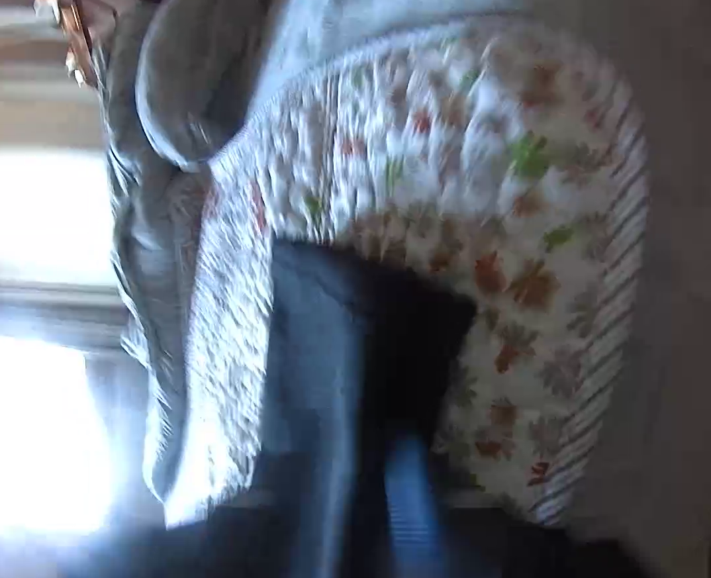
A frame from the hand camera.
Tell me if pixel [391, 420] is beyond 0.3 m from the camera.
no
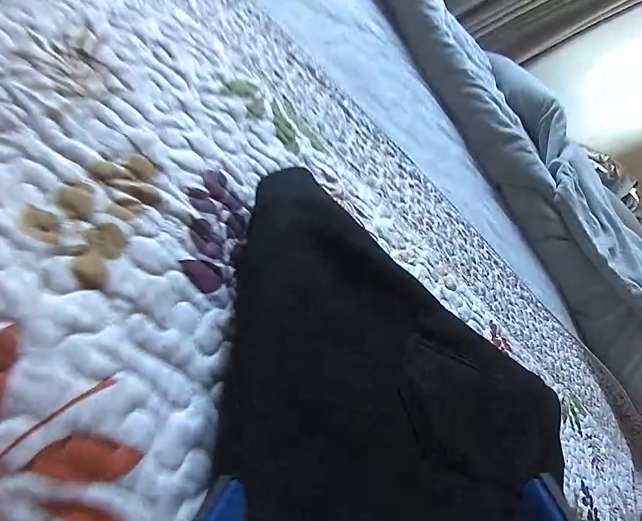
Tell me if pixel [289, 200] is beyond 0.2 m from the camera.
yes
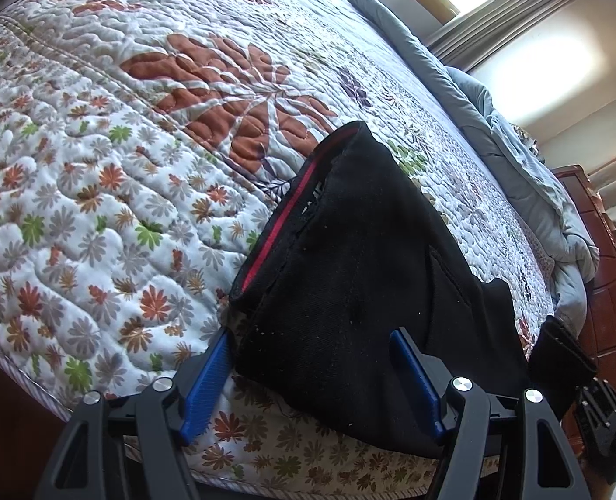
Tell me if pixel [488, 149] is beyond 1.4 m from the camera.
no
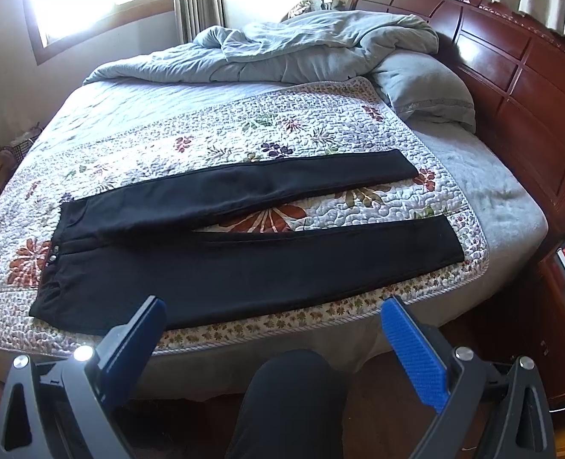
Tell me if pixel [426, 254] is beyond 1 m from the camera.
no
